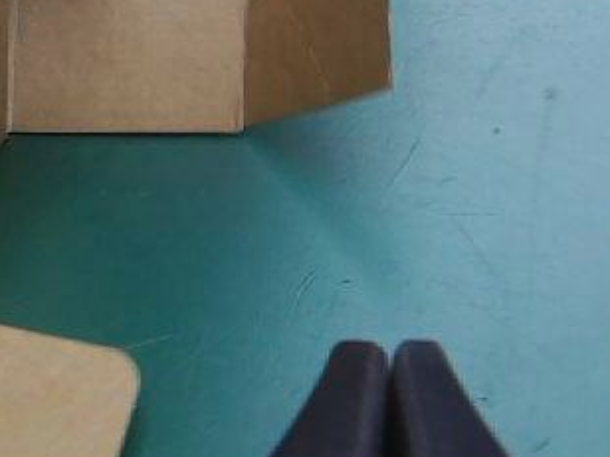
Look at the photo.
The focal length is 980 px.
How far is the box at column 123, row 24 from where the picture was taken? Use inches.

Roughly 17.4 inches.

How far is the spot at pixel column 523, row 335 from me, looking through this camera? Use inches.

Roughly 13.2 inches.

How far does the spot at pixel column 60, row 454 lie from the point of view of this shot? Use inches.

Roughly 12.2 inches.

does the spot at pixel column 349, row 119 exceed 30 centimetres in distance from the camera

Yes.

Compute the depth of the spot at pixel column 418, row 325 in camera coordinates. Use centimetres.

Roughly 34.1 centimetres.

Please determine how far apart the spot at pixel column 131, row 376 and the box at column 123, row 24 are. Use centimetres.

Roughly 18.1 centimetres.

